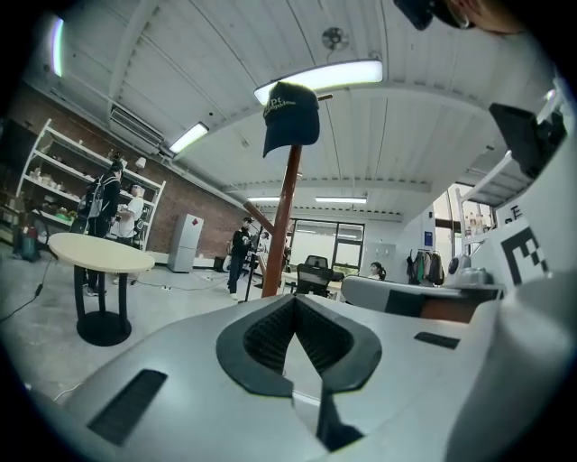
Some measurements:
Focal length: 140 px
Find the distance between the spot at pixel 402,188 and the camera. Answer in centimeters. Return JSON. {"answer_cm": 208.6}
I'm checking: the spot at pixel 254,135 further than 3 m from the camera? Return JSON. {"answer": false}
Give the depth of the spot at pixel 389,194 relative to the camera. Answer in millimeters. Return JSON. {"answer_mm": 2609}
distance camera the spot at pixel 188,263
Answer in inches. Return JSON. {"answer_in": 114.2}
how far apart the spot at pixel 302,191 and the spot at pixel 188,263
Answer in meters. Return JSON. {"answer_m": 3.428}
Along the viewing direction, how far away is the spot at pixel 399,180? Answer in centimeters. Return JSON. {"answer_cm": 209.7}
